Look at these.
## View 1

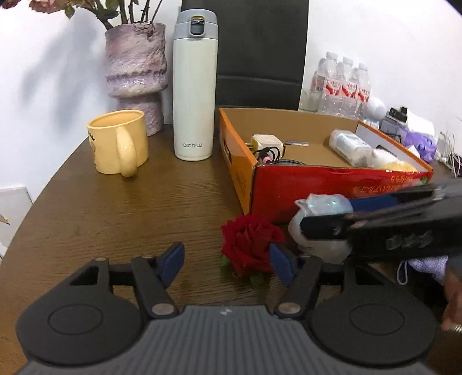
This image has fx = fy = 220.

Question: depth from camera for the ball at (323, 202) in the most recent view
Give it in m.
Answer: About 0.182 meters.

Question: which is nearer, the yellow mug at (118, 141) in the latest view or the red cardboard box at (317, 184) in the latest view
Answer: The red cardboard box.

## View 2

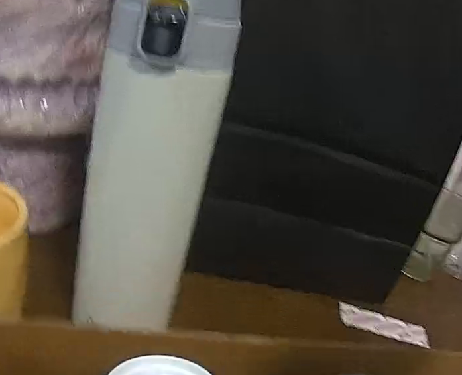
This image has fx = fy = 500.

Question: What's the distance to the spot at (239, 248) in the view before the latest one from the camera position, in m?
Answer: About 0.171 meters.

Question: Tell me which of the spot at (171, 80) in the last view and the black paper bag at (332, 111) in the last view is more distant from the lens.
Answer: The black paper bag at (332, 111) in the last view.

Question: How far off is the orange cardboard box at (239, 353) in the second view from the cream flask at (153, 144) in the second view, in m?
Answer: About 0.115 meters.

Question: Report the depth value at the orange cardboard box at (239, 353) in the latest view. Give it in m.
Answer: About 0.247 meters.

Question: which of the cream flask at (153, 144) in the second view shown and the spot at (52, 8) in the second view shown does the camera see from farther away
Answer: The spot at (52, 8) in the second view shown.

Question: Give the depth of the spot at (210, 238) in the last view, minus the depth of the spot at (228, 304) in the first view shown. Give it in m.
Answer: 0.236 meters.

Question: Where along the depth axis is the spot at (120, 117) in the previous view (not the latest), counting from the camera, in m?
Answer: About 0.321 meters.

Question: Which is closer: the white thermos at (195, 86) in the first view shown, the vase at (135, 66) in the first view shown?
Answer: The white thermos.

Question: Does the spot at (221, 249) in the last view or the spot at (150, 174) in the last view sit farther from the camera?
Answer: The spot at (221, 249) in the last view.

